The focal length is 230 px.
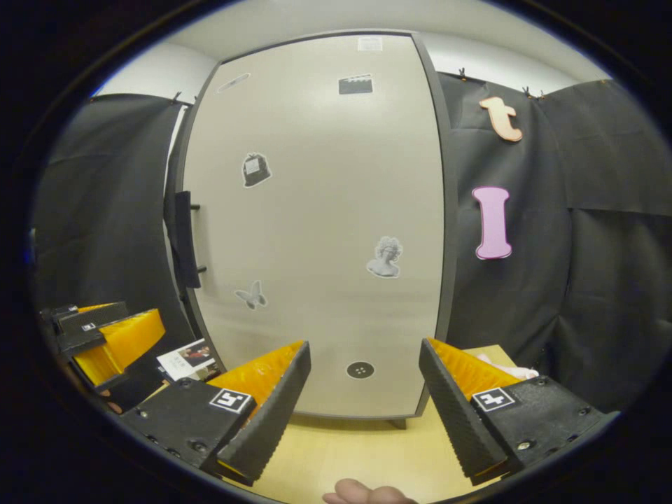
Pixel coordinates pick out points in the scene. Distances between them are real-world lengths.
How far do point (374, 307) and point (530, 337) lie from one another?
0.974 meters

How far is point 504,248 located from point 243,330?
3.188 ft

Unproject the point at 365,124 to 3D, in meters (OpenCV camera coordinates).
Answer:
(0.031, -0.178, 0.233)

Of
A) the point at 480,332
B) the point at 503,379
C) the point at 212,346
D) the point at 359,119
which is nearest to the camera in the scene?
the point at 503,379

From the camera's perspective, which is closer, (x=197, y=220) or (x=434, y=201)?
(x=434, y=201)

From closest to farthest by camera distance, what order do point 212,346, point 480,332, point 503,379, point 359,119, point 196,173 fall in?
point 503,379, point 359,119, point 196,173, point 212,346, point 480,332

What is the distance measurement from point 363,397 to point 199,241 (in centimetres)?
39.0

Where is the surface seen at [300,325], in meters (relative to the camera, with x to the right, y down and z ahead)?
(-0.050, 0.113, 0.293)

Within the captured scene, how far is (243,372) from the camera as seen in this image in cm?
9.9

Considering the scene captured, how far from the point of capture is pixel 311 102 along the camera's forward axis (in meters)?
0.236

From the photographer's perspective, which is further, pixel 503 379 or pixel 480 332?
pixel 480 332

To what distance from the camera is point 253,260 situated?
0.936ft

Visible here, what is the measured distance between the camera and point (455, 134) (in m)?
0.767

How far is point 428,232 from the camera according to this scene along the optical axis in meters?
0.246

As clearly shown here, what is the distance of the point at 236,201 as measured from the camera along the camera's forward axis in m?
0.274

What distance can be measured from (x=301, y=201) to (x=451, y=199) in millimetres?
178

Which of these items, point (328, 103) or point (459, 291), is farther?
point (459, 291)

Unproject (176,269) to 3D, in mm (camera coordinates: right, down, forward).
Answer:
(-834, 97, 957)

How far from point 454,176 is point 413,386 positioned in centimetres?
35.9

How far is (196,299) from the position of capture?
318 mm

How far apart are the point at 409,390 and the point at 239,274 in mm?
339

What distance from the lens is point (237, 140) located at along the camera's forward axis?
0.258m

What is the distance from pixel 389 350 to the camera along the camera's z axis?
282 millimetres
